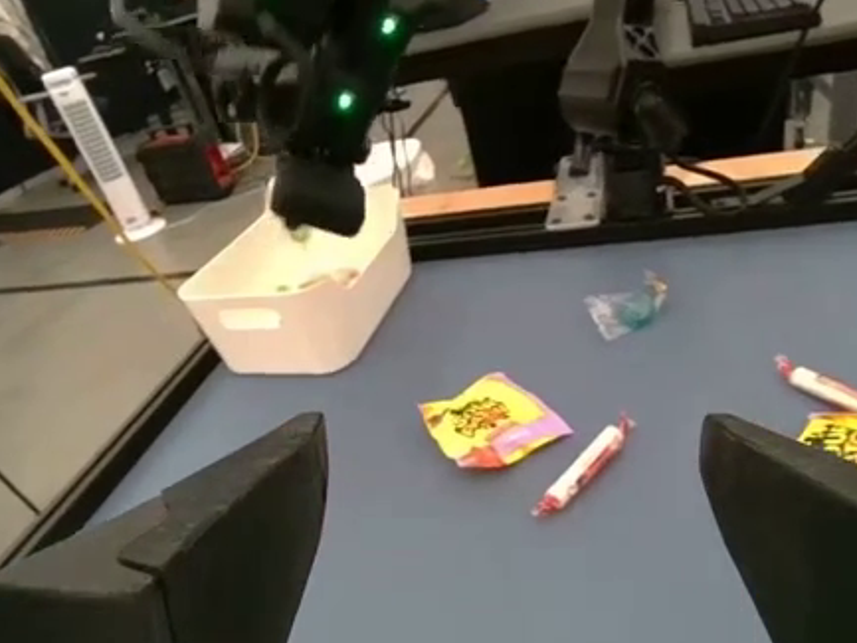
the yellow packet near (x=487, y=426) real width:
7 centimeters
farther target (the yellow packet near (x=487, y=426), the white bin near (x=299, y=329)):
the white bin
